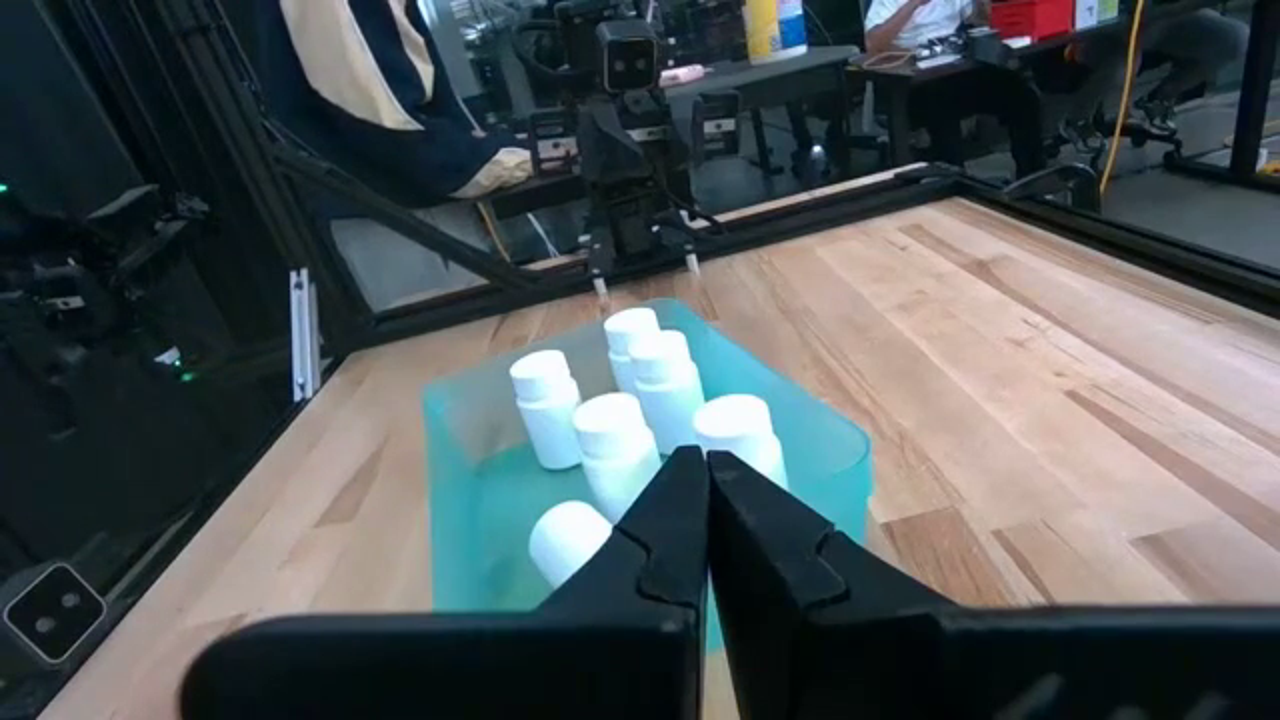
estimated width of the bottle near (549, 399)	37 millimetres
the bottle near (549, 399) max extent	77 millimetres
